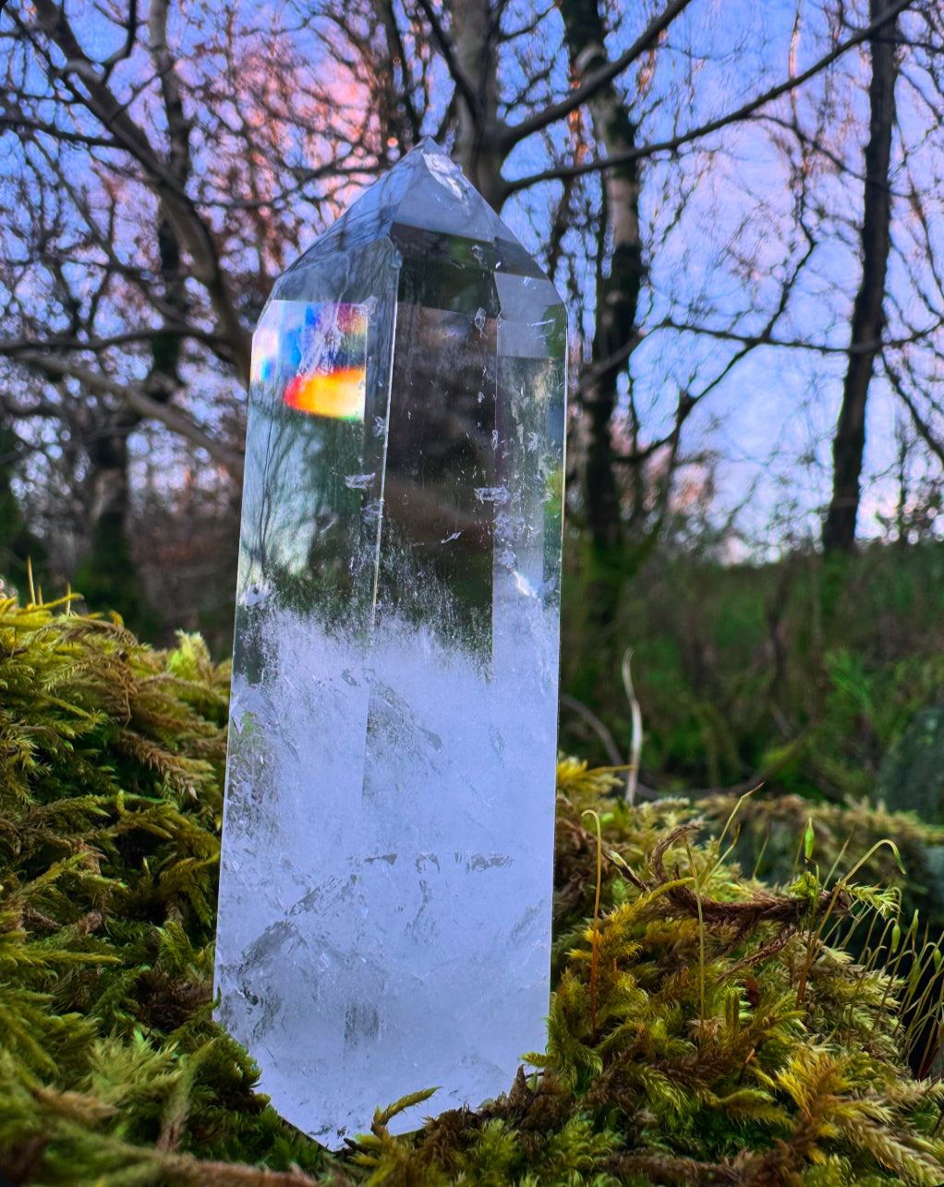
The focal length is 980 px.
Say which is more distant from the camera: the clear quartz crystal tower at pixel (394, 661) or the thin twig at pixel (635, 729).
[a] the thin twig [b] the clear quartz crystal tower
[a] the thin twig
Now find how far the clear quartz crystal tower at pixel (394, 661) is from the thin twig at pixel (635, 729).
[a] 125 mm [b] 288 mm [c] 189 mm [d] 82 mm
[d] 82 mm
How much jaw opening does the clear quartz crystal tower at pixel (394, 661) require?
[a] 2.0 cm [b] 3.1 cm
[b] 3.1 cm
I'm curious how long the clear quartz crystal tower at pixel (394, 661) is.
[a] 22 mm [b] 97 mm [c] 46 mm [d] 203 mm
[b] 97 mm
